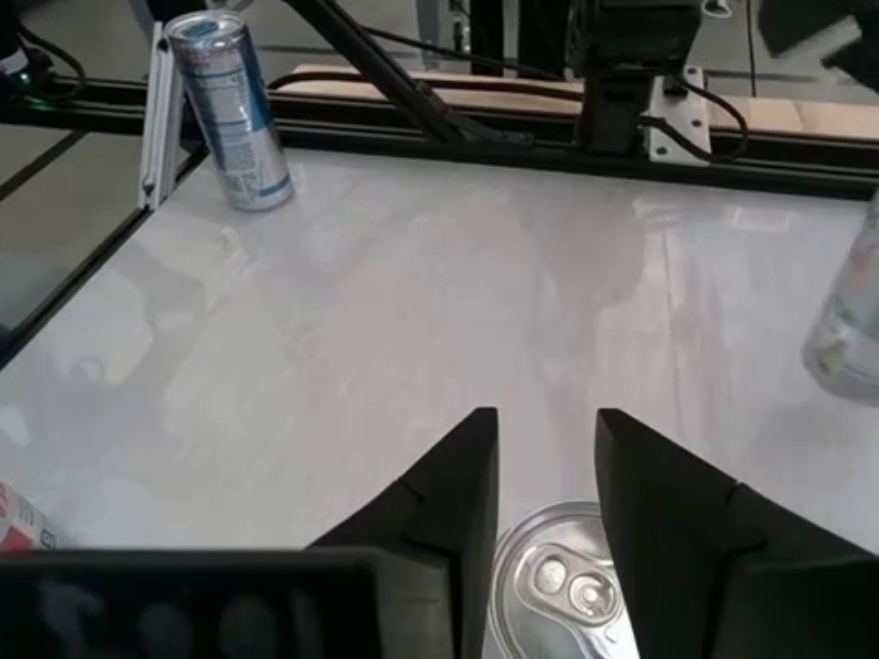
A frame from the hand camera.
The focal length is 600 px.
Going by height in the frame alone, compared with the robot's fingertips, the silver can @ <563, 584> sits lower.
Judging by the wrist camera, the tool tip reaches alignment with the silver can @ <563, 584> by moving down.
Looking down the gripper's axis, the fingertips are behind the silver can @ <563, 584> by 26 millimeters.
